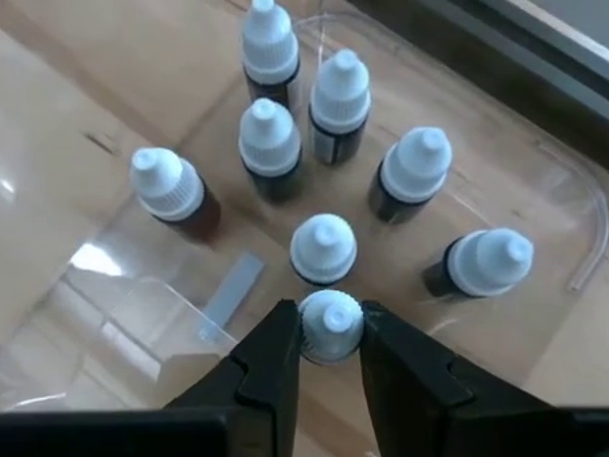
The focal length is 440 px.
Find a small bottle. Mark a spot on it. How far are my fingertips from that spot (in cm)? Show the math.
Where the fingertips would meet: at (334, 316), depth ≈ 10.9 cm
Small bottle: at (416, 161), depth ≈ 11.9 cm
Forward = object depth - fingertip depth = 11.9 - 10.9 = 1.0 cm
Right of the fingertips ≈ 2.3 cm
Down from the fingertips ≈ -4.0 cm
Straight-line distance = √(forward² + right² + down²) = √(1.0² + 2.3² + (-4.0)²) = 4.7 cm
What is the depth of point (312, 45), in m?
0.169
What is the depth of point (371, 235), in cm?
15.5
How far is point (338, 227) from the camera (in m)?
0.107
